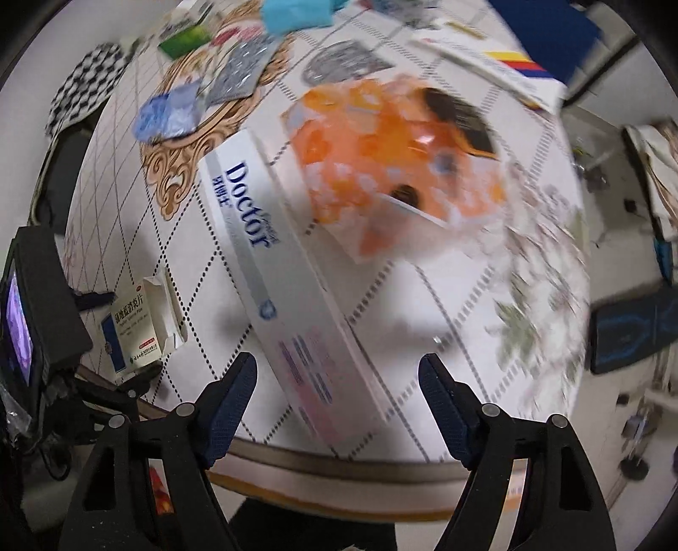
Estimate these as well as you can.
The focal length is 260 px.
The surface at x=192, y=249 is how far from the camera? In millimeters, please. Roughly is fine.

Somewhere near 173 mm.

What is the distance between the camera and the surface at x=531, y=164? In millimeters, please. Roughly is fine.

It's about 116 mm away.

how far between the surface at x=403, y=419 and the surface at x=338, y=455
In millimeters, please. Roughly is fine.

It comes to 49 mm.

distance from the surface at x=531, y=164 to the surface at x=300, y=329? In millimeters, please. Roughly is fine.

Approximately 175 mm.

Report the depth value at the surface at x=338, y=455. In millimeters, please. Roughly is fine.

Roughly 141 mm.

